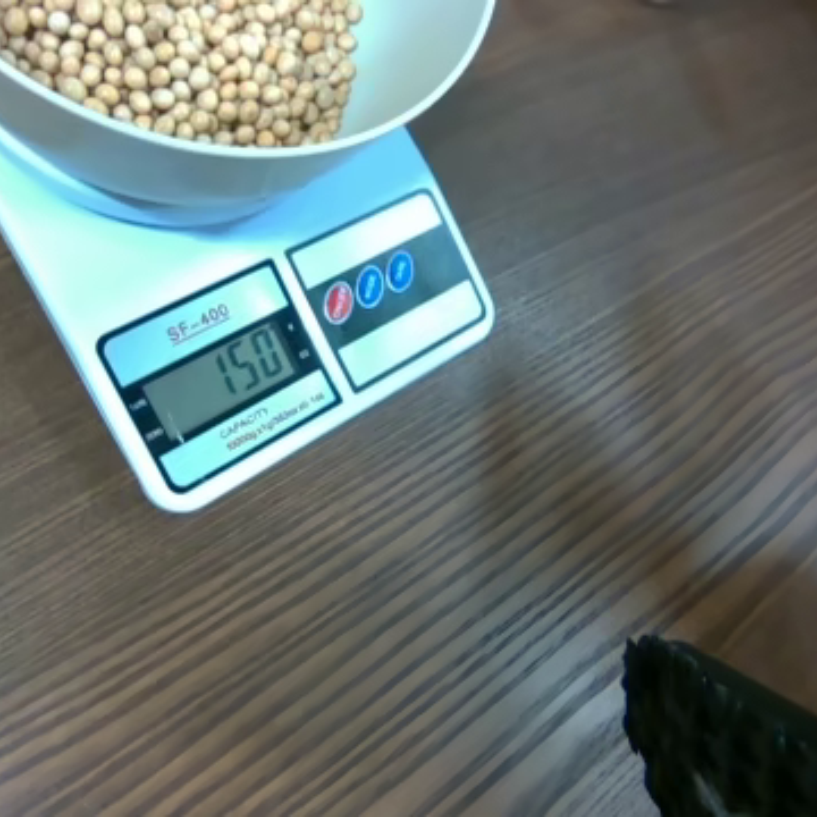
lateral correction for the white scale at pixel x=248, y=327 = left
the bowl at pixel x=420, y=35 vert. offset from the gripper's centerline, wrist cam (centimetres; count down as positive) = -8
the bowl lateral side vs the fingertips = right
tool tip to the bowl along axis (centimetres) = 18
